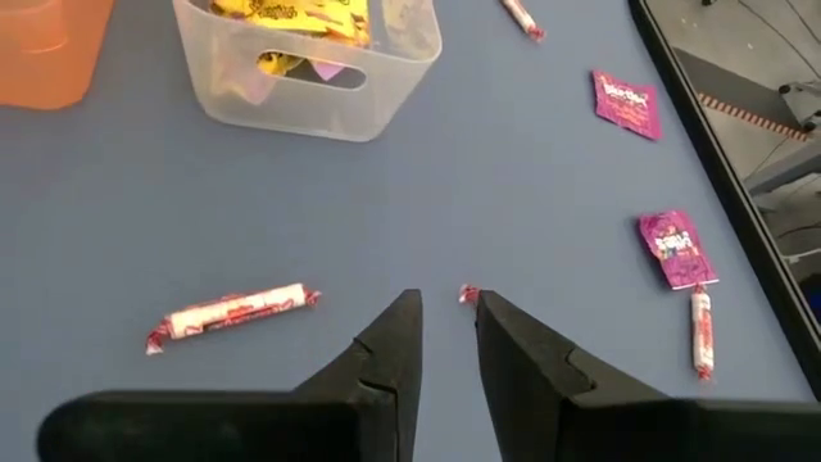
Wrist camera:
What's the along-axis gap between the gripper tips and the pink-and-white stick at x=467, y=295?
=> I'd say 14.0 cm.
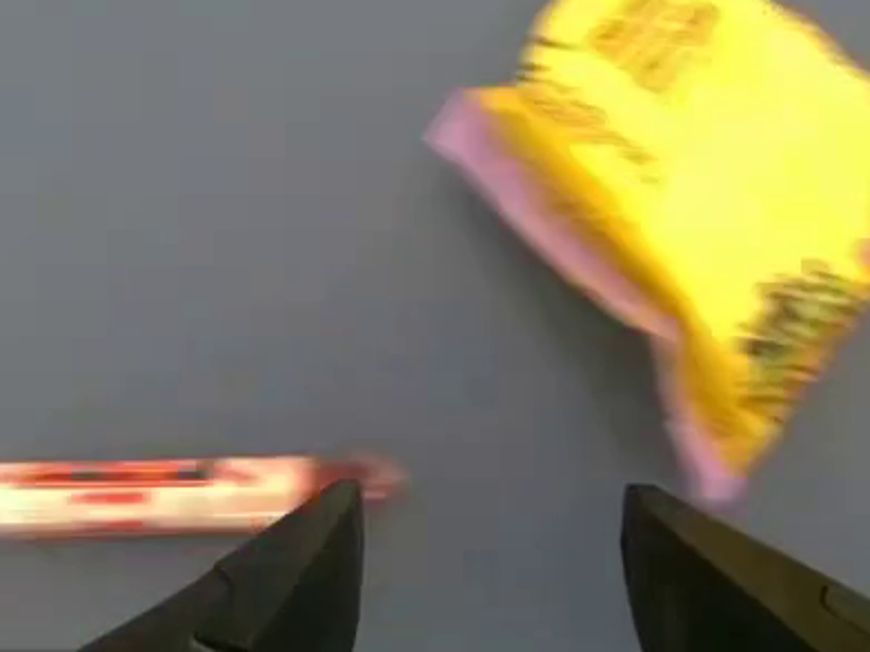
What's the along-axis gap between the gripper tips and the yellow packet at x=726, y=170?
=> I'd say 1.5 cm.
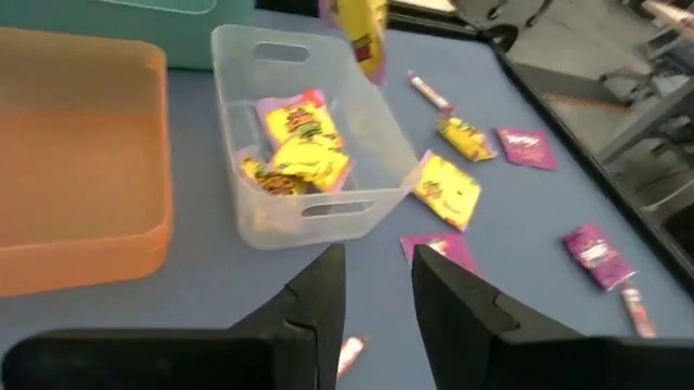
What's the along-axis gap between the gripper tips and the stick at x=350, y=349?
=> I'd say 9.7 cm.
